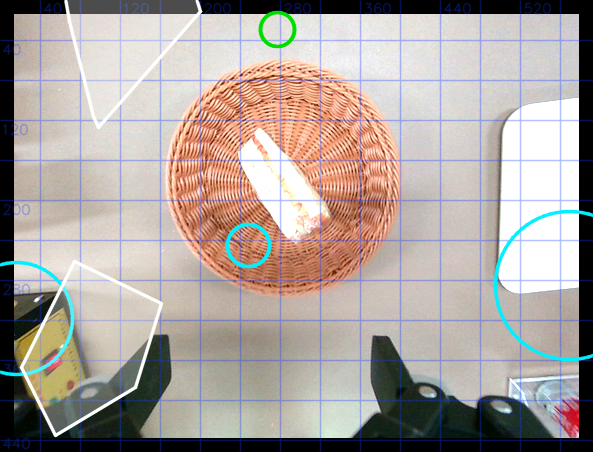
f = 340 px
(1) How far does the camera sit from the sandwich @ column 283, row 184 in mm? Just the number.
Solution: 380
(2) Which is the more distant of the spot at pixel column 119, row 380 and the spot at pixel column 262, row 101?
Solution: spot at pixel column 262, row 101
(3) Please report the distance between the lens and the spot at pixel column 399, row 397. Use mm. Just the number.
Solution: 109
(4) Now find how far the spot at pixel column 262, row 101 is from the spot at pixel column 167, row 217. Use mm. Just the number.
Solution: 212
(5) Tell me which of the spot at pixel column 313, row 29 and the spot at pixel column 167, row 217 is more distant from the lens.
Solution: spot at pixel column 167, row 217
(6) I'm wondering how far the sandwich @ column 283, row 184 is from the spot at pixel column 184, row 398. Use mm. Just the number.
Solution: 434
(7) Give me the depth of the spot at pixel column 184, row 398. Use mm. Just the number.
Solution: 584
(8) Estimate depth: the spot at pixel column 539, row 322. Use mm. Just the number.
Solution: 527
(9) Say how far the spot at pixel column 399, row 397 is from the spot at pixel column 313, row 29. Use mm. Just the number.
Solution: 440
